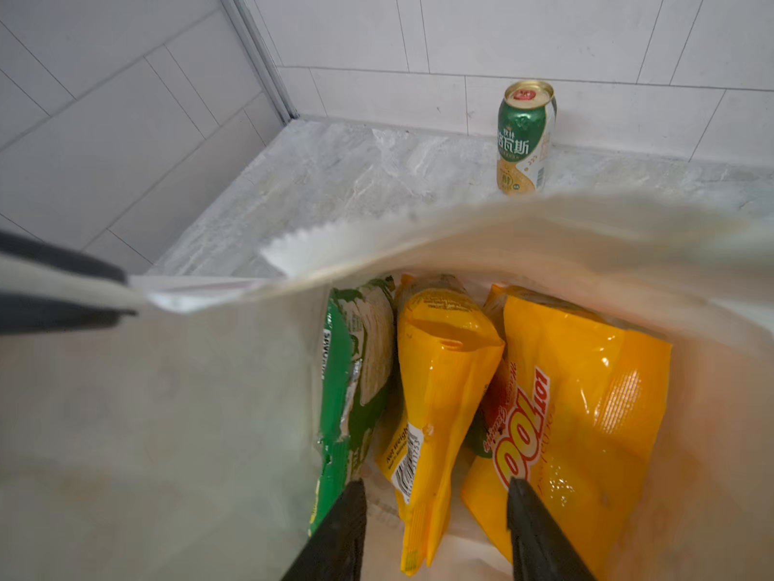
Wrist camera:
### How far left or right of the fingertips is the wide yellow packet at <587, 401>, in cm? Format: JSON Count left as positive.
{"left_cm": -6.2}

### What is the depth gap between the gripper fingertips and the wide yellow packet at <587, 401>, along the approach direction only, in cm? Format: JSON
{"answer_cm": 4.0}

